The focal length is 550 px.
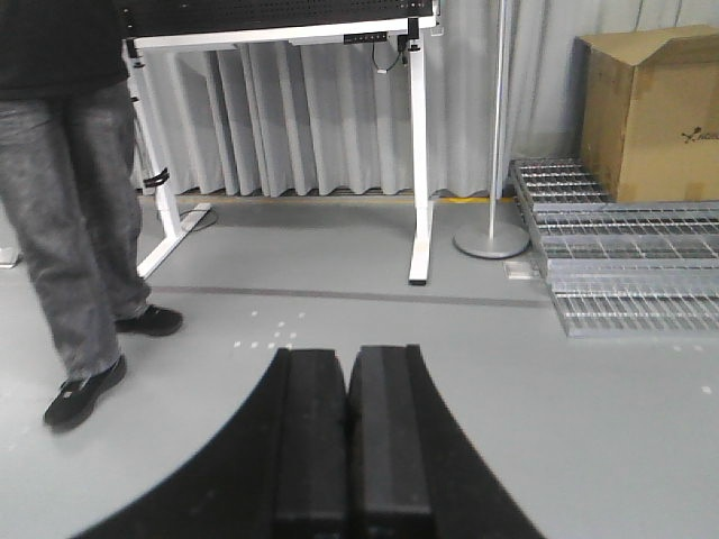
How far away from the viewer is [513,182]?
2338mm

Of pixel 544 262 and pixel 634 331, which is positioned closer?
pixel 634 331

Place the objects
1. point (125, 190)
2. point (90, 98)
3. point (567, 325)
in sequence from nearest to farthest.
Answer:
point (90, 98)
point (125, 190)
point (567, 325)

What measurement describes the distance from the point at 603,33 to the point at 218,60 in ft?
5.11

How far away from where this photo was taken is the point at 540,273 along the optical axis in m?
1.86

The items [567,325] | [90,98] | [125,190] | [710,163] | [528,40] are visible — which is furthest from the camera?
[528,40]

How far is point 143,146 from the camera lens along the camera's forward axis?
2.11 m

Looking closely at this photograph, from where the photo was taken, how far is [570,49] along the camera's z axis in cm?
222.6

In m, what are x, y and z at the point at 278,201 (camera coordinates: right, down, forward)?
(-0.321, -0.203, 2.609)

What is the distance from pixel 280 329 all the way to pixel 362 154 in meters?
1.06

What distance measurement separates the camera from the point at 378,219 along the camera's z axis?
7.762 feet

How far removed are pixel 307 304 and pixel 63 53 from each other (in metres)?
0.99

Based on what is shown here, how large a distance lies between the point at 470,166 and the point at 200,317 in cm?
131.4

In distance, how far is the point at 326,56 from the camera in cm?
230.9

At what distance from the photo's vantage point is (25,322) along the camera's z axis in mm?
1866

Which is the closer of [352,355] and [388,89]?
[352,355]

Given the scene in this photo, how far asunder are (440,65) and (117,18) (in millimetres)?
1316

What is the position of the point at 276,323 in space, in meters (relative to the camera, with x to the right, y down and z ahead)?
(-0.218, 0.250, 1.739)

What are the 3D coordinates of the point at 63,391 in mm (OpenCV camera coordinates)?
(-720, 375, 1424)

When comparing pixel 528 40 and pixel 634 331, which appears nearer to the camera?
pixel 634 331

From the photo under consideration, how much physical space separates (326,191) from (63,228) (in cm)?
138.3

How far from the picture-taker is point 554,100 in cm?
232.9

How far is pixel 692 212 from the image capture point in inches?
70.15
